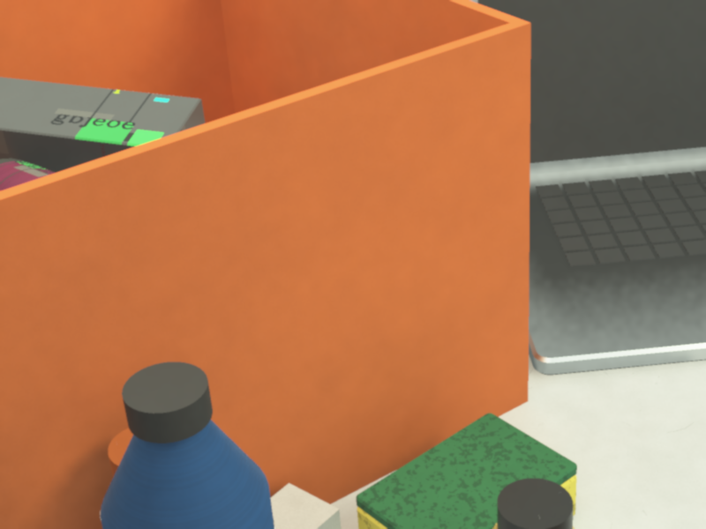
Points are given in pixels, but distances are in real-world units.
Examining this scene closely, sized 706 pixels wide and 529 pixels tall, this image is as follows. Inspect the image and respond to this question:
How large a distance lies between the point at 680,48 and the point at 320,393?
1.410ft

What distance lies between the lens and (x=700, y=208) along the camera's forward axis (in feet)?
2.748

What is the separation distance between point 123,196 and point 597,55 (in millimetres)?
480

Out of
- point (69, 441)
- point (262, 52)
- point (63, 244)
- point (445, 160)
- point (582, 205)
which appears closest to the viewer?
point (63, 244)

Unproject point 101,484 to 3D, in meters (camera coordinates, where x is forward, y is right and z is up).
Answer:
(0.538, -0.109, -0.095)

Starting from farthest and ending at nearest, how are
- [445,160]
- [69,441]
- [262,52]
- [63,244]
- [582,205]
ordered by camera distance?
[582,205] > [262,52] > [445,160] > [69,441] > [63,244]

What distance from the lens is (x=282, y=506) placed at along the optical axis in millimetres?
586

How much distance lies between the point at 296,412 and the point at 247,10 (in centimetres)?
31.0

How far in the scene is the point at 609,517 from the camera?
607 mm

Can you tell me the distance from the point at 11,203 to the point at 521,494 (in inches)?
9.00

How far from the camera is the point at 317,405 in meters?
0.595

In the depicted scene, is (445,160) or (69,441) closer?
(69,441)

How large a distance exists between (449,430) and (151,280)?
8.55 inches

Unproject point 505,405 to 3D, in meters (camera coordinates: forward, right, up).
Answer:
(0.680, 0.083, -0.077)

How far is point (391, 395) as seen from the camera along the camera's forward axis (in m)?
0.623

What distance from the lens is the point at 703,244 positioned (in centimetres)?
79.7

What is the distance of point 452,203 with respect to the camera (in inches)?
23.41

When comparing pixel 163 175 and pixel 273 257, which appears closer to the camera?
pixel 163 175

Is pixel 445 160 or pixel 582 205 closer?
pixel 445 160

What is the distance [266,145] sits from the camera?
1.699ft

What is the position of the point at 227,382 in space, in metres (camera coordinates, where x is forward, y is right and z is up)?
(0.556, -0.056, -0.053)

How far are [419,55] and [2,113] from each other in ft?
0.735

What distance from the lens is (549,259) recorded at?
796 millimetres
